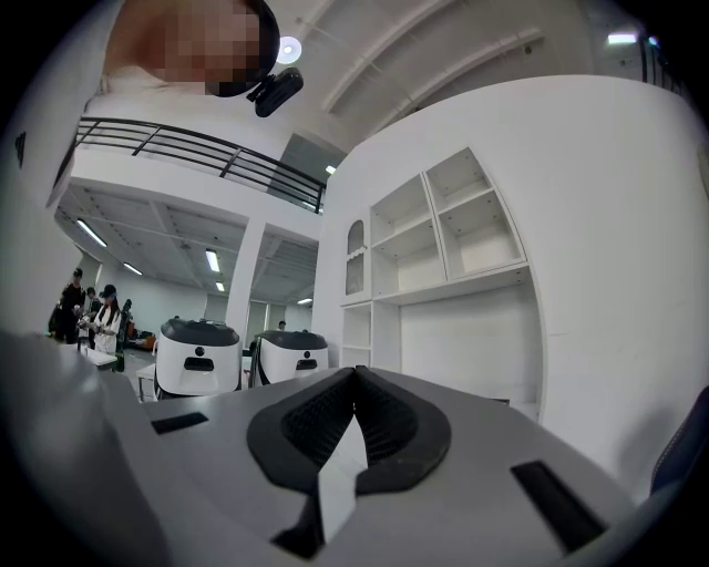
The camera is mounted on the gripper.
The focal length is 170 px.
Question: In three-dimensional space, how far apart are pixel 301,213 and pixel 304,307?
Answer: About 18.4 feet

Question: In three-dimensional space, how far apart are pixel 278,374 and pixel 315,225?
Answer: About 6.5 feet

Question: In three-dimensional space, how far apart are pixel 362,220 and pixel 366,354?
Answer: About 3.0 feet

